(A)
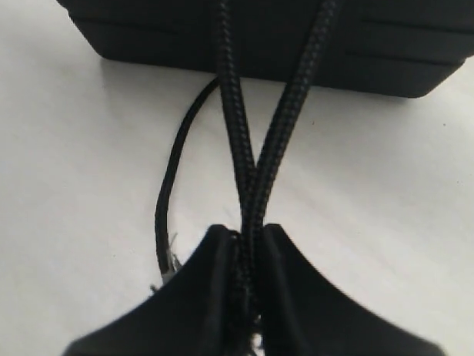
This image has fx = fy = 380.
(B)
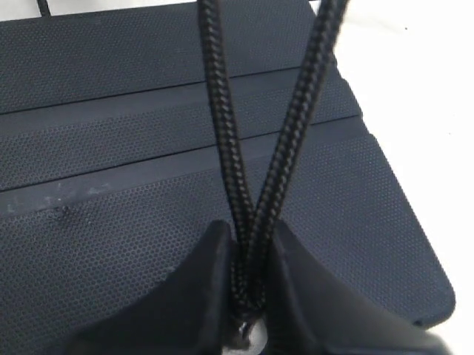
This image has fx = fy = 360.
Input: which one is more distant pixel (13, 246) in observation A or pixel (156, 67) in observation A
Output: pixel (156, 67) in observation A
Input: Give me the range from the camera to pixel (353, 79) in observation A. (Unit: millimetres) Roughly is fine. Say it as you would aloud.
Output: two hundred eighty-six millimetres
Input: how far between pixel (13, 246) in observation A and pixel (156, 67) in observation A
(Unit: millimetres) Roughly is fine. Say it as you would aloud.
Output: one hundred sixty-nine millimetres
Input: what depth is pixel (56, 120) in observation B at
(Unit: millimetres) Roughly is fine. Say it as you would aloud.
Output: one hundred seventy-one millimetres
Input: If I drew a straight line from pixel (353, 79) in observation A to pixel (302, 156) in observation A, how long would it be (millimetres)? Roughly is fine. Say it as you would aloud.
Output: seventy-one millimetres
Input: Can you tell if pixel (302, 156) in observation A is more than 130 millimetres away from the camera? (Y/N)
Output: Y
